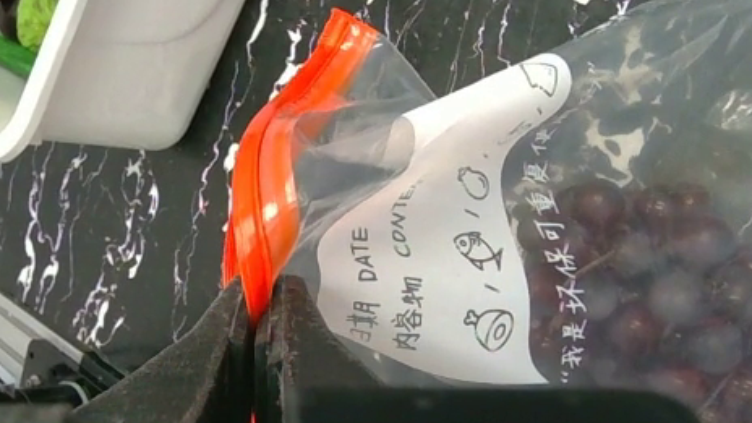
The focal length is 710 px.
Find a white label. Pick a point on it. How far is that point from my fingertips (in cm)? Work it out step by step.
Where the fingertips would meet: pixel (259, 289), depth ≈ 14.9 cm
White label: pixel (425, 281), depth ≈ 16.1 cm
Ahead = object depth - fingertip depth = 16.1 - 14.9 = 1.2 cm
Right of the fingertips ≈ 3.7 cm
Down from the fingertips ≈ 0.0 cm
Total distance = sqrt(ahead^2 + right^2 + down^2) = sqrt(1.2^2 + 3.7^2 + 0.0^2) = 3.9 cm
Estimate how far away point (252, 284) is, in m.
0.124
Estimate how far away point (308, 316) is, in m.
0.116
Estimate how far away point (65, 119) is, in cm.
43.0
